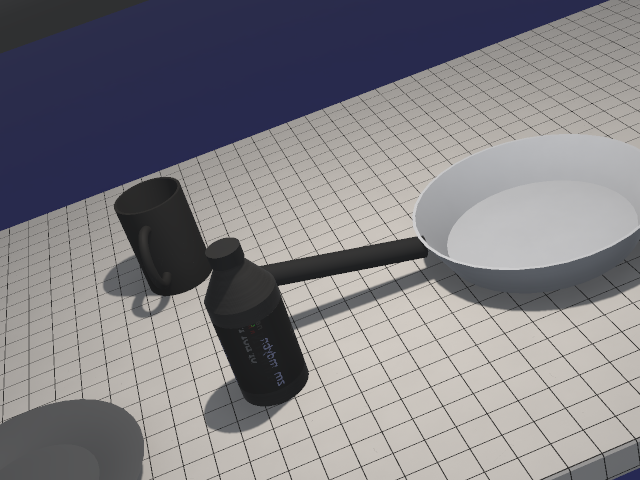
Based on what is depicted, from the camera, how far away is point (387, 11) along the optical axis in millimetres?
3876

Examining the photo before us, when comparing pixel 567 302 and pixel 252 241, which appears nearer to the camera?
pixel 567 302

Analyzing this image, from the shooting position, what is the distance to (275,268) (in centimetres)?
88.0

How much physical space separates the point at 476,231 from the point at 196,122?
8.501ft

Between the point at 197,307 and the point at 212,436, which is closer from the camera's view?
the point at 212,436

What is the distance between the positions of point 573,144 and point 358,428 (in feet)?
1.335

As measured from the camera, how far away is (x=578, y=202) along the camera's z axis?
0.953 m

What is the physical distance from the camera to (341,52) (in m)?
3.630

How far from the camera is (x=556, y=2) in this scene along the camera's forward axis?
3458mm

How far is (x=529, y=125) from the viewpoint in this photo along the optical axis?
1.124 m

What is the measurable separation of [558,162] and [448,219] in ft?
0.442

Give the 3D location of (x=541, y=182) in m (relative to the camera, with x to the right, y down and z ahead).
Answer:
(0.237, -0.061, 1.003)

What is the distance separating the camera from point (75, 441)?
0.852 m

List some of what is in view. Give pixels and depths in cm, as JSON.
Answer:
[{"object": "pan", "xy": [514, 217], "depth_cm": 96.2}]

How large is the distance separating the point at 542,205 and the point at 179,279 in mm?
392

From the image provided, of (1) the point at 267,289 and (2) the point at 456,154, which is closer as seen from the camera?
(1) the point at 267,289

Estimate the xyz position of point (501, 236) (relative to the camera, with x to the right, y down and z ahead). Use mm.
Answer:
(182, -4, 940)

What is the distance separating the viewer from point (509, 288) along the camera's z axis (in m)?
0.858
